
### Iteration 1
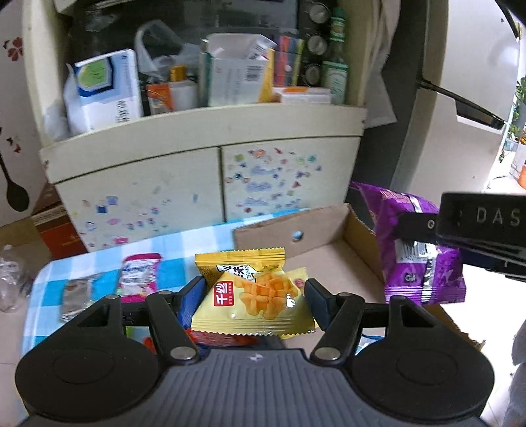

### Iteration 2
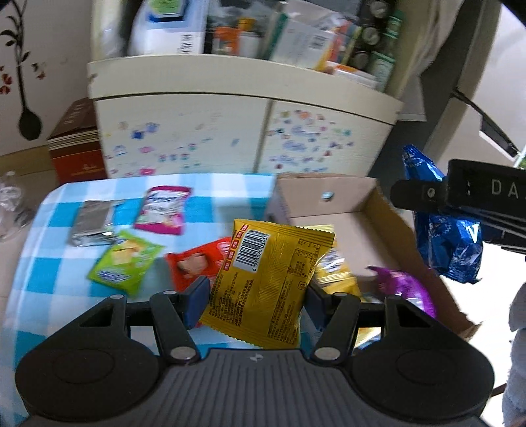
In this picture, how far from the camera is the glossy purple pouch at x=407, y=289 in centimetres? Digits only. 24.5
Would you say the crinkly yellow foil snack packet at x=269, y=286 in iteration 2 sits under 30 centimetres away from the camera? Yes.
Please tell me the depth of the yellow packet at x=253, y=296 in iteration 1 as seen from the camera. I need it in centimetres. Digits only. 12.3
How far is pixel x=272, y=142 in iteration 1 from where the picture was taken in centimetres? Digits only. 36.0
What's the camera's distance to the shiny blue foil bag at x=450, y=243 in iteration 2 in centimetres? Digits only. 10.7
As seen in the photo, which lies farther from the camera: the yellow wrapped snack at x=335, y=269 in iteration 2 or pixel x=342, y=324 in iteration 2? yellow wrapped snack at x=335, y=269 in iteration 2
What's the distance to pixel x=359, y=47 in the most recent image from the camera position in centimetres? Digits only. 35.0
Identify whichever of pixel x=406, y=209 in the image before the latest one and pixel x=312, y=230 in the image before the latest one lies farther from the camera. pixel x=312, y=230 in the image before the latest one
